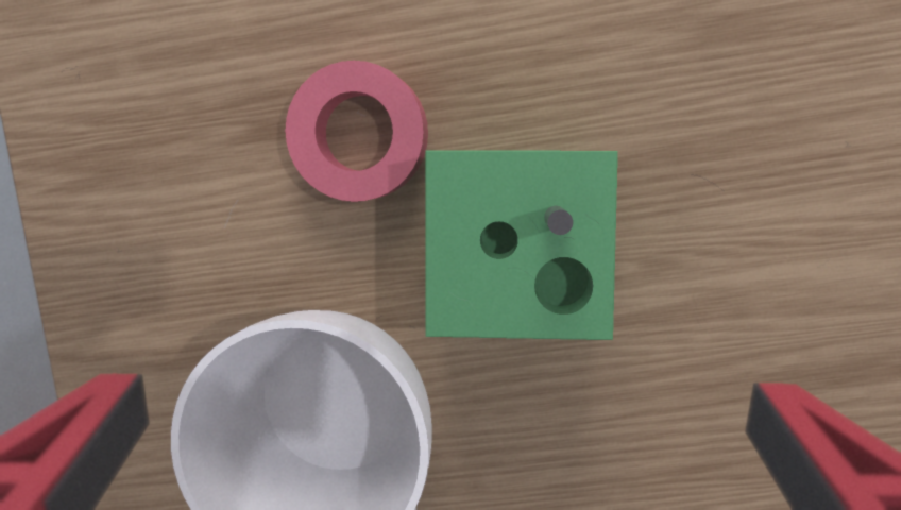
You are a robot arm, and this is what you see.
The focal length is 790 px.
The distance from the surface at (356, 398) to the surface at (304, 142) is 11.2cm.
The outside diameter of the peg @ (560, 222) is 0.8cm.
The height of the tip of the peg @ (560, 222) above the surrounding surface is 2.8cm.
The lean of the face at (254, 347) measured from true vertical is 14°.
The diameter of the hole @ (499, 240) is 1.3cm.
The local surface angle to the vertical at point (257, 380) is 22°.
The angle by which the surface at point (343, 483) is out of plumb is 20°.
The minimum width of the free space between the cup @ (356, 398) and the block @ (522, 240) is 1.3cm.
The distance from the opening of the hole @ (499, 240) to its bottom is 1.8cm.
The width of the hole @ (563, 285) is 2.1cm.
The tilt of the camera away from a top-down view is 8°.
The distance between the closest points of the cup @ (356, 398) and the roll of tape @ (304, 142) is 4.5cm.
